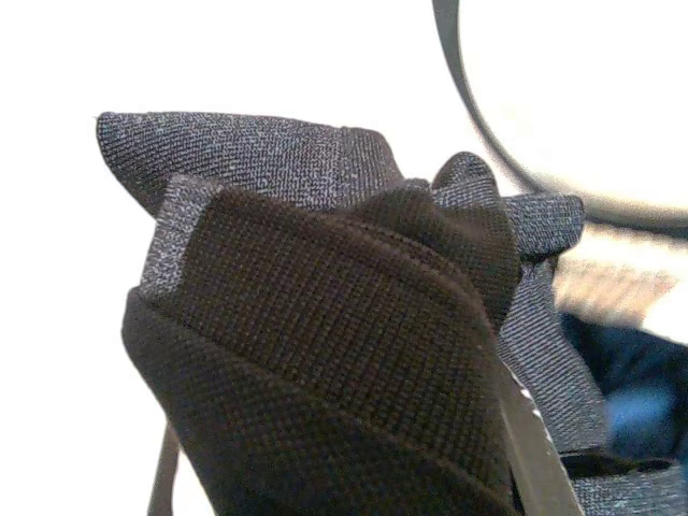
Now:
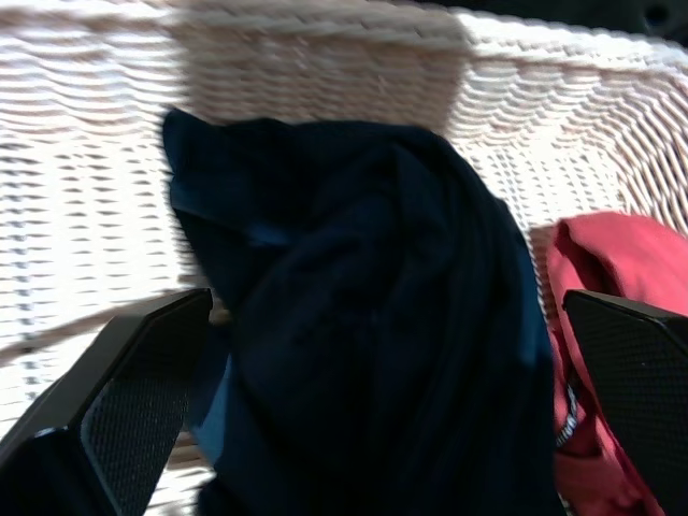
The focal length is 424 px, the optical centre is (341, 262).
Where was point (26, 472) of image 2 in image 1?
on the gripper
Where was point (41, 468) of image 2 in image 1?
on the gripper
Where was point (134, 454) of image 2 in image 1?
on the gripper
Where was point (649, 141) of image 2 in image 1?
out of view
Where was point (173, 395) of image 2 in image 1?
on the gripper
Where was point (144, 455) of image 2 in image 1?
on the gripper
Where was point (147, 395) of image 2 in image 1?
on the gripper
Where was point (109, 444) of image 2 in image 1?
on the gripper
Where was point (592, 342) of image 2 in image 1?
on the gripper
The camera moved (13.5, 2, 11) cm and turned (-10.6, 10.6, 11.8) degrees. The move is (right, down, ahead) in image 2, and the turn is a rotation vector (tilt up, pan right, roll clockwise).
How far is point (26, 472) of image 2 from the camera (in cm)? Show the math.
In image 1: it moves with the camera, so can't triangulate
Estimated depth ≈ 5.4 cm
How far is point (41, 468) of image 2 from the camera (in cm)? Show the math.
In image 1: it moves with the camera, so can't triangulate
Estimated depth ≈ 5.5 cm
